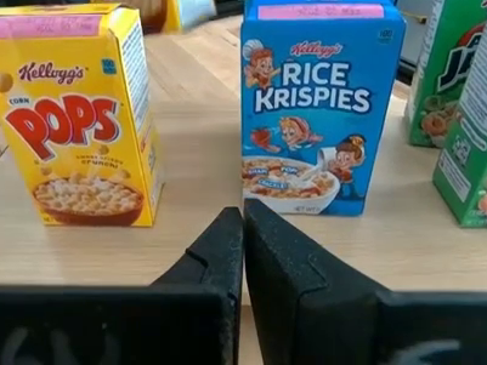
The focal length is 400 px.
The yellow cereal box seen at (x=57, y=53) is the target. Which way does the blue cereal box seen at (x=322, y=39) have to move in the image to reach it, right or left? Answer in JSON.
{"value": "left"}
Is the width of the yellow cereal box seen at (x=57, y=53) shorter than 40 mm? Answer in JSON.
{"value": false}
